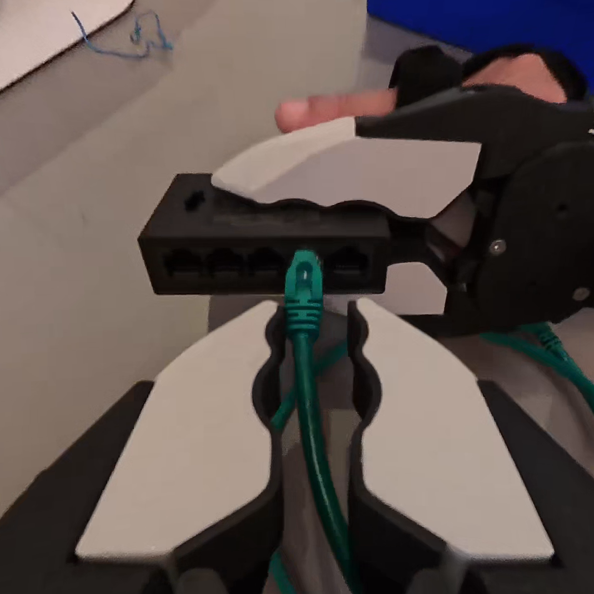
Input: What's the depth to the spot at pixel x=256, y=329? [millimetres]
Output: 112 mm.
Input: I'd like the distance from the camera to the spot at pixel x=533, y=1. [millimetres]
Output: 266 mm.
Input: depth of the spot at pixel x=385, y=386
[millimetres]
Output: 90 mm.
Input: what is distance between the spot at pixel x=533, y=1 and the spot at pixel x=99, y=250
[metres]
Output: 0.282 m.
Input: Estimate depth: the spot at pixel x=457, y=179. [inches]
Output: 5.9 in.
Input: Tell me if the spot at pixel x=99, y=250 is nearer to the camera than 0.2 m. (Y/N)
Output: N.
